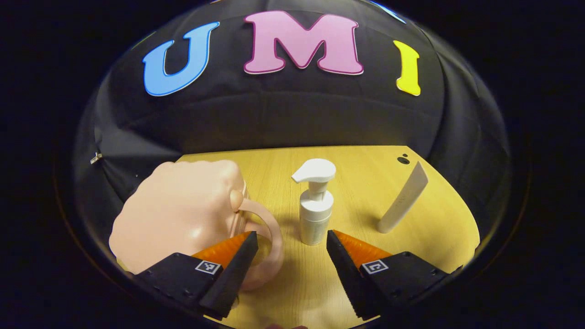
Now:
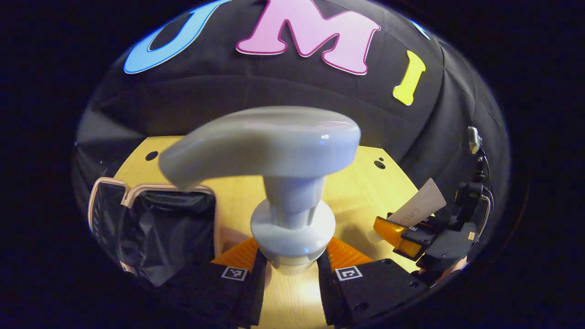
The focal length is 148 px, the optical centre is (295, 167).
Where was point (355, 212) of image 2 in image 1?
[377, 209]
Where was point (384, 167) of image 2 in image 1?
[408, 162]
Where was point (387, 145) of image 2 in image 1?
[410, 142]
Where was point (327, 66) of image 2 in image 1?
[326, 72]
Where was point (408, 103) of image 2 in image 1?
[417, 93]
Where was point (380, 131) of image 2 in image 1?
[399, 128]
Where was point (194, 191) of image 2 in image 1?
hidden
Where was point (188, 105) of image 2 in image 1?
[215, 123]
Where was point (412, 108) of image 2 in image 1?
[422, 97]
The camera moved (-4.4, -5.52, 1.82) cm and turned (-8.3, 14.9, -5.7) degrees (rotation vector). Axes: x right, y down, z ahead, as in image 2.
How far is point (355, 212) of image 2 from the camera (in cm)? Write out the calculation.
Same point in image 1: (377, 209)
Lens distortion: too large to triangulate
Estimated depth: about 34.1 cm
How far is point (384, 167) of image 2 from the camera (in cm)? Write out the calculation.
Same point in image 1: (408, 162)
Lens distortion: too large to triangulate
Estimated depth: about 52.8 cm
